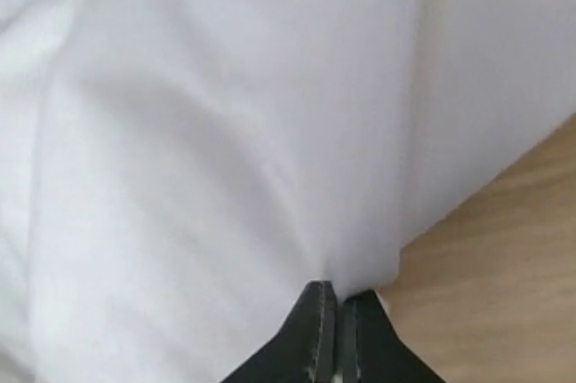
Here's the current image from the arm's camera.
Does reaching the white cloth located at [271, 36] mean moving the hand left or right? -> Left.
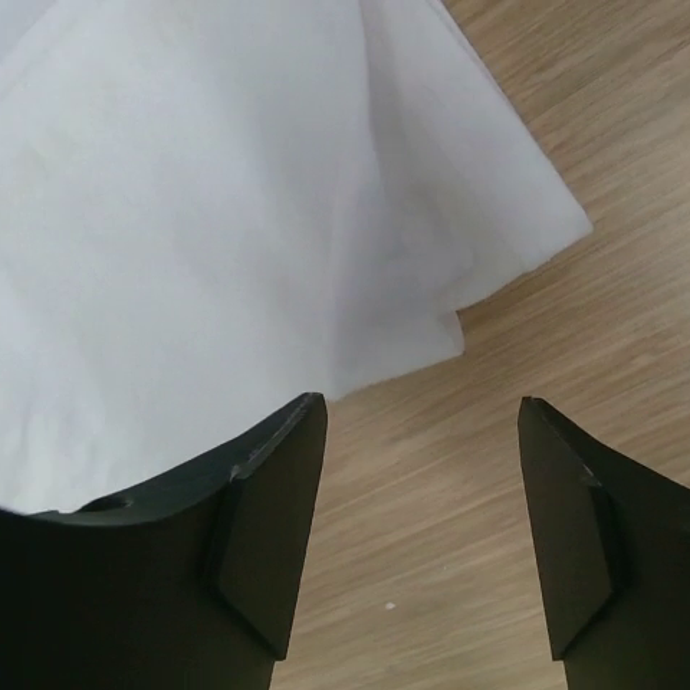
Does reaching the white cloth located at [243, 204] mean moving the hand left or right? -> Left.
